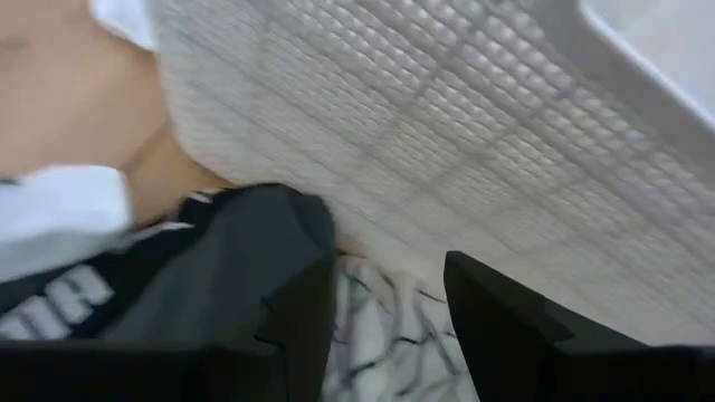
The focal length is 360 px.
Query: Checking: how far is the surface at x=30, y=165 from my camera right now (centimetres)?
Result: around 17.0 cm
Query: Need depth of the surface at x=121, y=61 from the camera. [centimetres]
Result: around 20.5 cm
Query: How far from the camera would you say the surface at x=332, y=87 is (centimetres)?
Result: around 11.3 cm
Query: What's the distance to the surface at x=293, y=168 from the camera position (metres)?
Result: around 0.164 m
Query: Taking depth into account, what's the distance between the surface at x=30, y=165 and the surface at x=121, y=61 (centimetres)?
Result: around 7.5 cm
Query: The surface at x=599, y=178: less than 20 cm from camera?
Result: yep
